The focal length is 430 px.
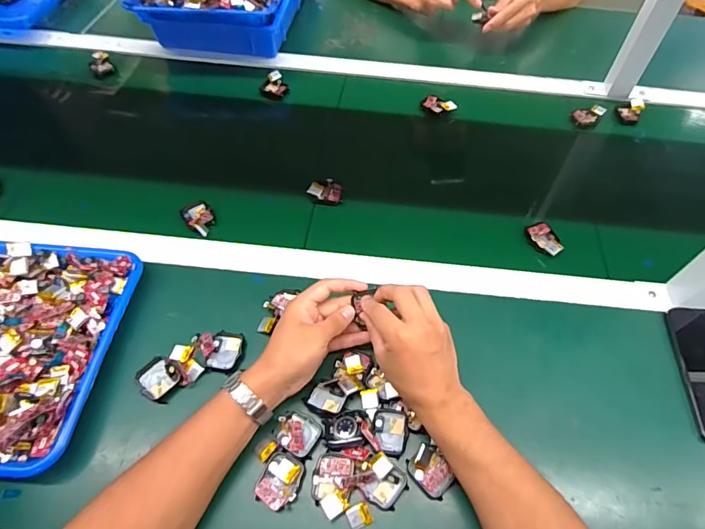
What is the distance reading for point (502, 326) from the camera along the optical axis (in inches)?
20.29

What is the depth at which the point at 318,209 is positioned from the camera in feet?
2.026

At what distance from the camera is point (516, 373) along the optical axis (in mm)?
485

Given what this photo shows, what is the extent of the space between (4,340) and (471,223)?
563 mm

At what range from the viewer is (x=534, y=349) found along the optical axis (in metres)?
0.491

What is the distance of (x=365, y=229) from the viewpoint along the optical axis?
24.64 inches

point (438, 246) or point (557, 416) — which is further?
point (438, 246)

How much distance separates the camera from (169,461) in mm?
391

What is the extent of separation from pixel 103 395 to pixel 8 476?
92mm

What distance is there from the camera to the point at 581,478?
41.3cm

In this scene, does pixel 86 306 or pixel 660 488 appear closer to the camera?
pixel 660 488

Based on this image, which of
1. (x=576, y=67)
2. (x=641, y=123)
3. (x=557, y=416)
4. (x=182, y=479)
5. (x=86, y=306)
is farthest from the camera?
(x=576, y=67)

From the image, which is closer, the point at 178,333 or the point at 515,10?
the point at 178,333

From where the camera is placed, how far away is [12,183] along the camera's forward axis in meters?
0.644

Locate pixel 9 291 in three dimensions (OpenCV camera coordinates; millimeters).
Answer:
(-373, 30, 514)

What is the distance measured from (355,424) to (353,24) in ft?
2.530

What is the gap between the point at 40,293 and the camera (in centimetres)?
51.6

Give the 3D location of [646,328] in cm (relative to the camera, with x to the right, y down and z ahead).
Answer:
(35.7, 7.7, 48.7)

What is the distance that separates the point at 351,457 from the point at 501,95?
0.678 meters

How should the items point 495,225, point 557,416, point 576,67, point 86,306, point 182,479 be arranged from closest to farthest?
point 182,479
point 557,416
point 86,306
point 495,225
point 576,67

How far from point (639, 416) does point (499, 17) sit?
0.686m

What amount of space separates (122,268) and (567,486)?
21.61 inches

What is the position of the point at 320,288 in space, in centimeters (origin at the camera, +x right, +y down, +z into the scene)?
(-3.2, 2.6, 46.4)
